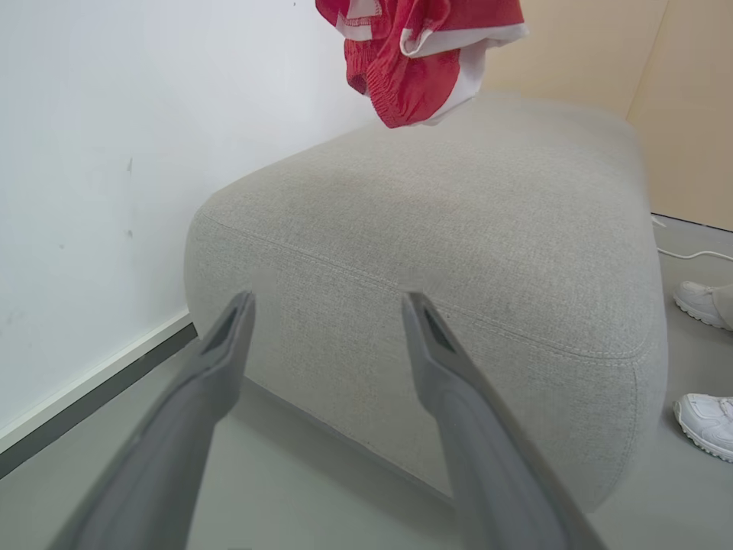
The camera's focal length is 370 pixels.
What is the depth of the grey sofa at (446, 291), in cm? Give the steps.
Actual size ≈ 53.0 cm
Endpoints: (184, 260), (665, 317)
Size in pixels = √((665 - 184)² + (317 - 260)²) = 484 px
Depth = focal length × actual size / size in pixels = 370 × 53.0 / 484 = 40.5 cm
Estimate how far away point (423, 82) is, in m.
0.311
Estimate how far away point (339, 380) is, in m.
0.409
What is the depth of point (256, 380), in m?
0.508
